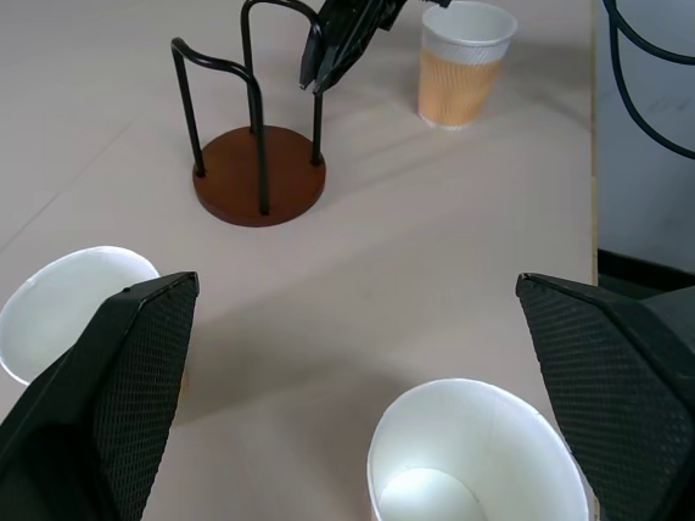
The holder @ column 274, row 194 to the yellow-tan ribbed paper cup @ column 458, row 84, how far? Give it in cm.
~17.1 cm
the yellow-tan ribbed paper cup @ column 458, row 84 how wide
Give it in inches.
~2.3 in
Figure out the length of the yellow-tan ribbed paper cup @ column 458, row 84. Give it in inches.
~3.9 in
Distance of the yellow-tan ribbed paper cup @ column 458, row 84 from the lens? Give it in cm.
~37.8 cm
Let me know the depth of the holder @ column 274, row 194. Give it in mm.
~359 mm
